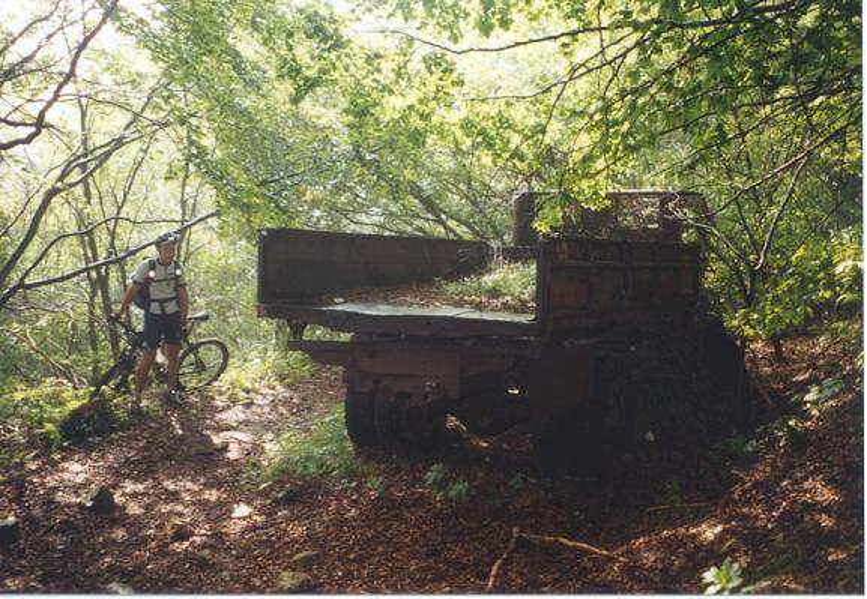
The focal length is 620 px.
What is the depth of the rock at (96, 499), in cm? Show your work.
Opposite edges: (81, 502), (116, 503)
True size: about 27.6 cm
Apparent size = sqrt((116 - 81)^2 + (503 - 502)^2) = 35 px
Distance = focal length * true size / apparent size = 620 * 27.6 / 35 = 488.9 cm
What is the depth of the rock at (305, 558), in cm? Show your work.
Opposite edges: (289, 560), (317, 554)
True size: about 18.7 cm
Apparent size = sqrt((317 - 289)^2 + (560 - 554)^2) = 29 px
Distance = focal length * true size / apparent size = 620 * 18.7 / 29 = 399.8 cm
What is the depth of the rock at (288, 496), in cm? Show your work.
Opposite edges: (275, 502), (299, 489)
True size: about 23.2 cm
Apparent size = sqrt((299 - 275)^2 + (502 - 489)^2) = 27 px
Distance = focal length * true size / apparent size = 620 * 23.2 / 27 = 532.7 cm
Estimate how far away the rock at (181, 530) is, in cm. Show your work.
Opposite edges: (165, 530), (193, 530)
True size: about 20.7 cm
Apparent size = 193 - 165 = 28 px
Distance = focal length * true size / apparent size = 620 * 20.7 / 28 = 458.4 cm
